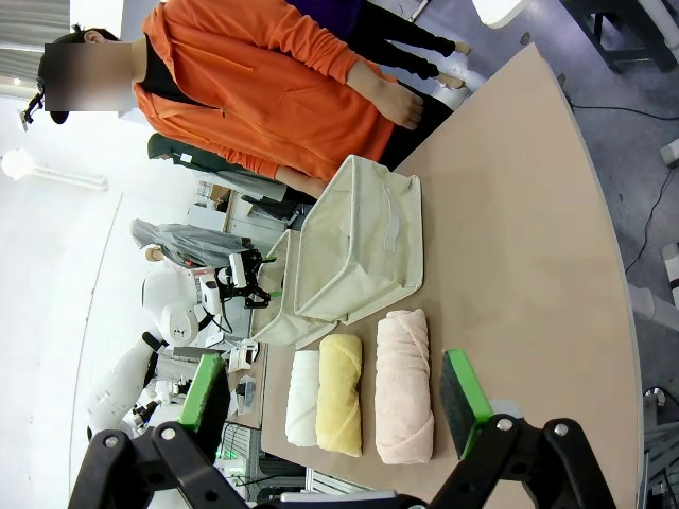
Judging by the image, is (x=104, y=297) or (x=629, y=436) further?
(x=104, y=297)

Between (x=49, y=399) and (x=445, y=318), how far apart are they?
16.270 feet

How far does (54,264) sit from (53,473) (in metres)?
2.708

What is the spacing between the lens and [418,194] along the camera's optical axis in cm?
64.2

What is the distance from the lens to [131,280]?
15.724 feet

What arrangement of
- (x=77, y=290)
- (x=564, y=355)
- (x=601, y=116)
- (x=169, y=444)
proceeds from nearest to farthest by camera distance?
(x=169, y=444)
(x=564, y=355)
(x=601, y=116)
(x=77, y=290)

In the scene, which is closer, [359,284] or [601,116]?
[359,284]

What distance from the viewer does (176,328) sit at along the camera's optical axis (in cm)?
79.7

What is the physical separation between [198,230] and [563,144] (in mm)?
2669

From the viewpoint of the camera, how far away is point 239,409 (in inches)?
94.27

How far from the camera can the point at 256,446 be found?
201.4 cm

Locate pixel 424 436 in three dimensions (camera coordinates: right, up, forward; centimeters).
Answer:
(10.8, -22.4, 45.4)

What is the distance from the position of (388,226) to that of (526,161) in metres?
0.234

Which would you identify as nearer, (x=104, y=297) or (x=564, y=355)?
(x=564, y=355)

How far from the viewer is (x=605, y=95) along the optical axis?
1.054 metres

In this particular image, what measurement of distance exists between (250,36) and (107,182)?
532.9 cm

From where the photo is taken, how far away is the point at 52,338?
379.6cm

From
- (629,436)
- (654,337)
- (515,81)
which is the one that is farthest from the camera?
(654,337)

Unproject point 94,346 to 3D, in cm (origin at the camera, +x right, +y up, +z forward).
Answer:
(-313.1, -106.6, 412.0)

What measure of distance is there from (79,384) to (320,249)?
4567 millimetres

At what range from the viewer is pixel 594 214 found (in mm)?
336

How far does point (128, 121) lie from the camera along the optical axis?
13.834ft

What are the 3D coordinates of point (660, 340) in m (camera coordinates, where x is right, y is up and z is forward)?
(0.887, -0.218, 0.786)
